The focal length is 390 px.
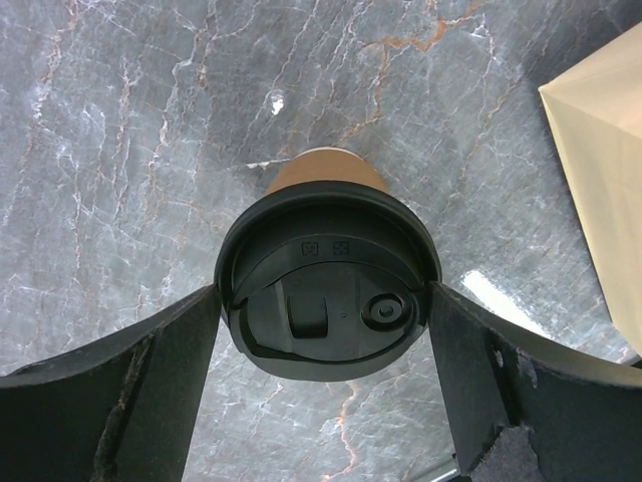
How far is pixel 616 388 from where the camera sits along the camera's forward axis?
5.1 cm

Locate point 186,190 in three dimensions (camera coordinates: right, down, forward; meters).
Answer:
(-0.082, -0.030, 0.230)

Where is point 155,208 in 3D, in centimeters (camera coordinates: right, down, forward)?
(-10.3, -2.0, 23.6)

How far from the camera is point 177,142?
0.704 ft

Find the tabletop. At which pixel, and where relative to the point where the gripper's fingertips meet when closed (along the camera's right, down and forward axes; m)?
(120, 121), offset (-0.108, -0.083, 0.059)

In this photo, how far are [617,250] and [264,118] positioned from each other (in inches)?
8.54

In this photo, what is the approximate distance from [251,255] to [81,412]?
0.077 metres

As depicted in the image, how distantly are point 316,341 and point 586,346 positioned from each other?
261 mm

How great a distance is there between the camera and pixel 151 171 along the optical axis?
0.223m

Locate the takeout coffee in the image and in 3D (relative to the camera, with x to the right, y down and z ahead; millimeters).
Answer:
(326, 272), at (0, 10, 132)

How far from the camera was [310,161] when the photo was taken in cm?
19.0

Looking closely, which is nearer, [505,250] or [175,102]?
[175,102]

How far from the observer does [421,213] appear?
0.240 meters

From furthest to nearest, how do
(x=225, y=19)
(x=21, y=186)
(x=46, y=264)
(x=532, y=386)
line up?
1. (x=46, y=264)
2. (x=21, y=186)
3. (x=225, y=19)
4. (x=532, y=386)

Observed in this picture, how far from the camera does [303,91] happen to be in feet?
0.664

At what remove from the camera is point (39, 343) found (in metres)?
0.292

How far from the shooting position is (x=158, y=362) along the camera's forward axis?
0.095m

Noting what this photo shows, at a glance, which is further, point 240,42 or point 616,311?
point 616,311

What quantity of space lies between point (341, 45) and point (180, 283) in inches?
7.06
